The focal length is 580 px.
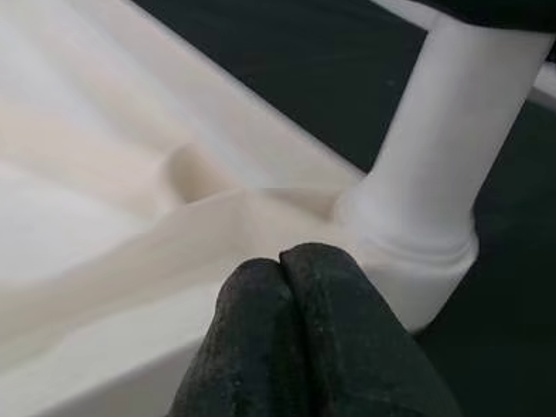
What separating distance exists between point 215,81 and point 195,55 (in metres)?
0.03

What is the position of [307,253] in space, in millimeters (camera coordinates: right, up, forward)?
(4, -7, 89)

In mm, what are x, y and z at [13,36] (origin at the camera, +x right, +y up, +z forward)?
(-158, 103, 335)

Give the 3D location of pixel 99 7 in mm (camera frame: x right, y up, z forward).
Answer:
(-120, 135, 382)

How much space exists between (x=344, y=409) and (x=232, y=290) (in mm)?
27

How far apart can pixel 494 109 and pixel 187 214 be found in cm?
10.2

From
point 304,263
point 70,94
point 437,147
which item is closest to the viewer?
point 304,263

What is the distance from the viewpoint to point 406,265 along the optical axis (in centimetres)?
21.0

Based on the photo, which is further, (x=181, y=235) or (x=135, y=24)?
(x=135, y=24)

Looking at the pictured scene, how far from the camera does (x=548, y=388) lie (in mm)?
240

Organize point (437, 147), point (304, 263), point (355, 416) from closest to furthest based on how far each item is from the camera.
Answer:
point (355, 416) < point (304, 263) < point (437, 147)

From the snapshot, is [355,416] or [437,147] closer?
[355,416]

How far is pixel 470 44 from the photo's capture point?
0.539 ft

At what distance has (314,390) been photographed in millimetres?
65

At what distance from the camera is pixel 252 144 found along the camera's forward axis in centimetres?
27.9

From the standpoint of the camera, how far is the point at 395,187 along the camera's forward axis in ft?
0.67

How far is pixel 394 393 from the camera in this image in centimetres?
6.2

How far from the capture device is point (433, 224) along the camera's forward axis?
0.21 metres

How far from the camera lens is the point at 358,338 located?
0.07 m

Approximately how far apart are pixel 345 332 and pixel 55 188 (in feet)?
0.68

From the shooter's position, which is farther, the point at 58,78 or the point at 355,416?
the point at 58,78

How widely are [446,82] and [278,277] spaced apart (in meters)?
0.12

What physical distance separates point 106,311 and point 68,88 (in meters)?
0.17
